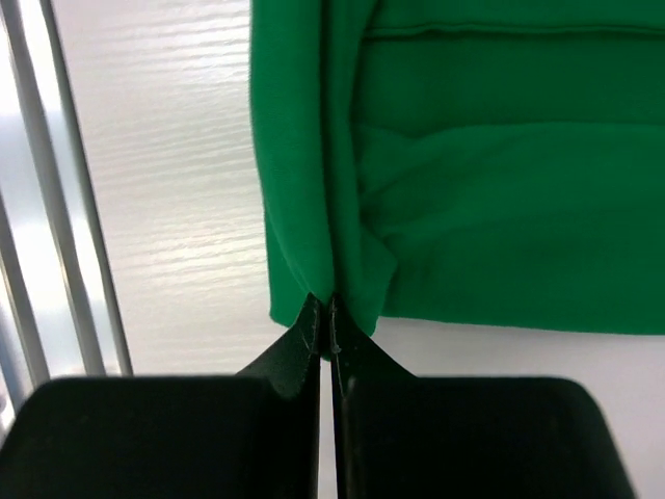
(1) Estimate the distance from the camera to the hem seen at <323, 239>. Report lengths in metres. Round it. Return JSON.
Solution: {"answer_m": 0.15}
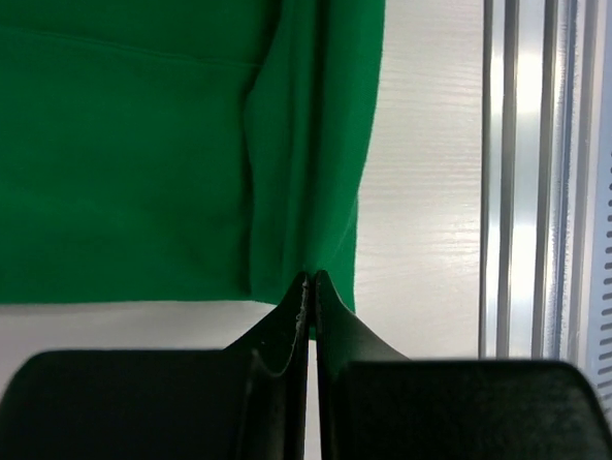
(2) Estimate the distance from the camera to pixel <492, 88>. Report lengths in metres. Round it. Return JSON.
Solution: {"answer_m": 0.23}
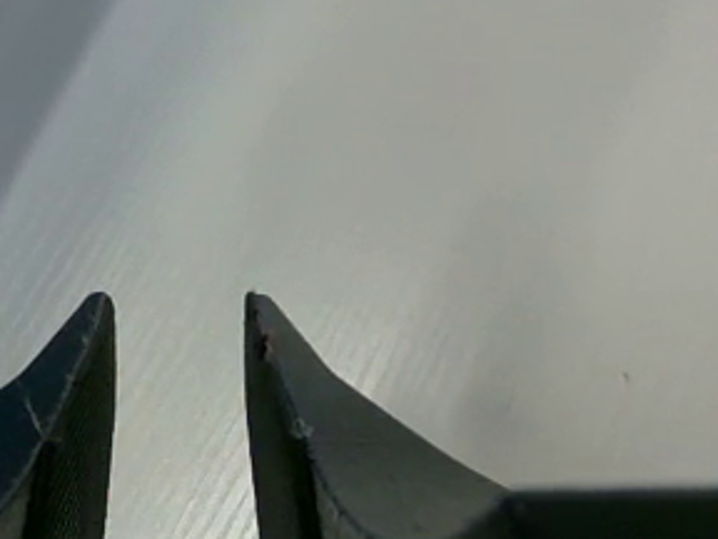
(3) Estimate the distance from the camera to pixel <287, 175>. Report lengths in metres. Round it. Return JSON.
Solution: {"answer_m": 0.26}
